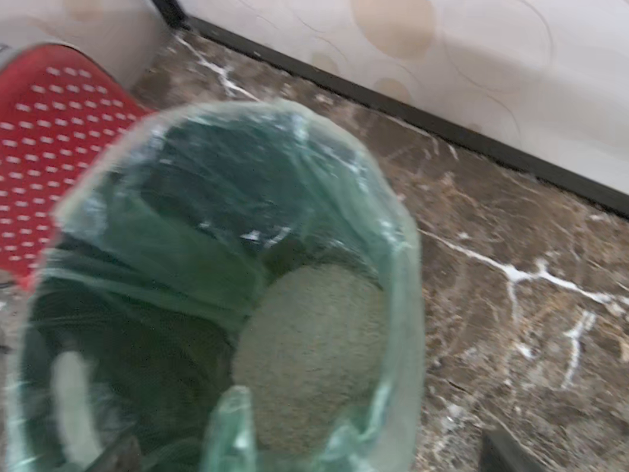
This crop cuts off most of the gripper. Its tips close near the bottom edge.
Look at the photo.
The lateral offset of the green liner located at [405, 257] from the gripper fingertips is 0.04 metres to the right.
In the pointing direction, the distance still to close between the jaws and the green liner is 0.08 metres.
